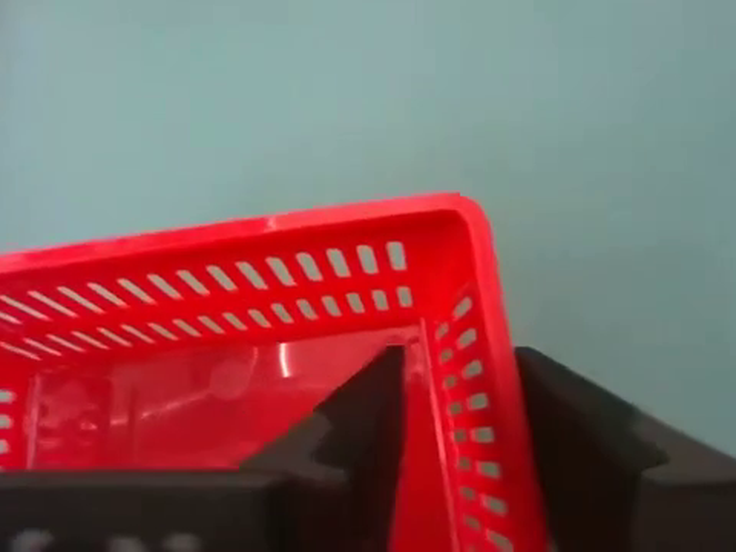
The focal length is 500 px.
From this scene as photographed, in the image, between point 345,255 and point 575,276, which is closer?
point 345,255

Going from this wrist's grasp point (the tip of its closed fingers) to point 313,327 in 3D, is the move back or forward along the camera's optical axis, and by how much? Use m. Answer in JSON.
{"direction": "forward", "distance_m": 0.033}

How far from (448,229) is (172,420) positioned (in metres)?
0.101

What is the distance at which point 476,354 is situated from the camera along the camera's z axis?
9.4cm

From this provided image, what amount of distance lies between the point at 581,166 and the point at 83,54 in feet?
0.617

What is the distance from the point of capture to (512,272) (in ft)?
0.501

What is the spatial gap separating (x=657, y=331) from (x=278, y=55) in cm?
16.1

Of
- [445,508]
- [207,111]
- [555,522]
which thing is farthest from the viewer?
[207,111]

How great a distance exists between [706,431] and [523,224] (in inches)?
3.17

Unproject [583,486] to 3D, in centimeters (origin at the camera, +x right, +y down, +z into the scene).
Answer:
(3.1, 3.0, 6.8)

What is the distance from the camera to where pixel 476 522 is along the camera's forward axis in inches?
4.75

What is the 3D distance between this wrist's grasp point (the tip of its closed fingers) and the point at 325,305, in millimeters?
40

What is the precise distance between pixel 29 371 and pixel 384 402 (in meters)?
0.124

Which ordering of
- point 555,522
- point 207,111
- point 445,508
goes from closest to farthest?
1. point 555,522
2. point 445,508
3. point 207,111

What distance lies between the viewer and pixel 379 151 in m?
0.171

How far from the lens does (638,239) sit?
5.93 inches

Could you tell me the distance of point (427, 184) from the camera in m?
0.165

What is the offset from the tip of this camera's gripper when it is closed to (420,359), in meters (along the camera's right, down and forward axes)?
(-0.005, 0.004, 0.035)

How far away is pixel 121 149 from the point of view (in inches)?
7.22

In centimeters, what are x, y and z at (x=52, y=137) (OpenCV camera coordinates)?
(-11.2, -5.0, 18.8)

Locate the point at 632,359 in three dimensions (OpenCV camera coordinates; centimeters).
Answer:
(7.8, 2.5, 14.0)

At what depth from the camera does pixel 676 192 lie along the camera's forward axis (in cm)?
15.3

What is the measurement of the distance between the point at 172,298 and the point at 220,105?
9.3 centimetres

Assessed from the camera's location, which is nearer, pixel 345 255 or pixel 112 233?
pixel 345 255

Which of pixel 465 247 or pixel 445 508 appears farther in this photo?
pixel 445 508

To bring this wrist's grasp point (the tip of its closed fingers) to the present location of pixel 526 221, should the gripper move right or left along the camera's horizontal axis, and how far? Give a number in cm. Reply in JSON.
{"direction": "right", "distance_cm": 3.1}

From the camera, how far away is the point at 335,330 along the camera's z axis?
0.144 metres
